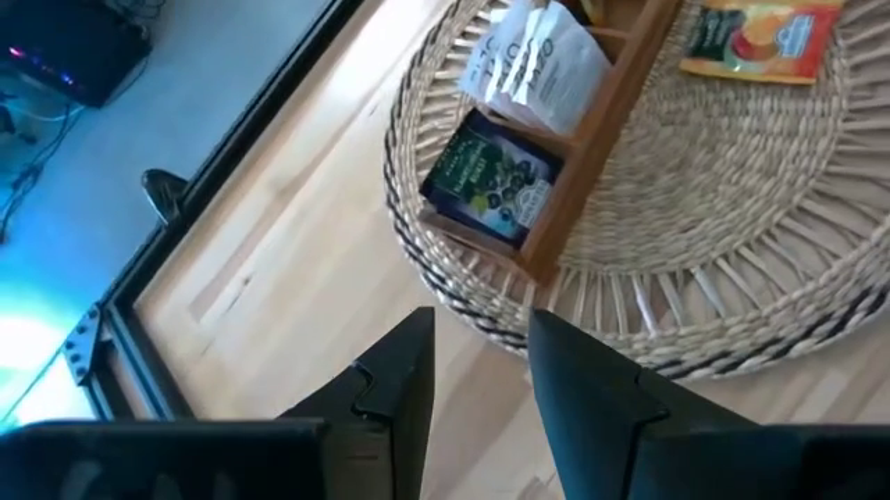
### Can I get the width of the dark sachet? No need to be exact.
about 0.07 metres

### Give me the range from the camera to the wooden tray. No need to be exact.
about 0.29 metres

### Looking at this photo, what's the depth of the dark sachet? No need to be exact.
about 0.28 metres

